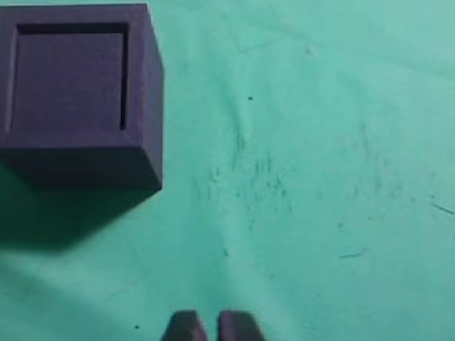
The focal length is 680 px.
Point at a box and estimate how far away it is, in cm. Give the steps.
Location: (76, 168)
Edges: (72, 189), (78, 5)
Span in the image = sqrt((78 - 72)**2 + (189 - 5)**2) = 184 px
Real span ~ 10.9 cm
Depth = focal length * real span / span in the image = 680 * 10.9 / 184 = 40.3 cm
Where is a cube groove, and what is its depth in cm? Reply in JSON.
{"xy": [71, 79], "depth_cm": 35.6}
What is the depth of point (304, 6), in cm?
44.8
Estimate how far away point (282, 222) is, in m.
0.407
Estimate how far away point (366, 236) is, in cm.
40.1
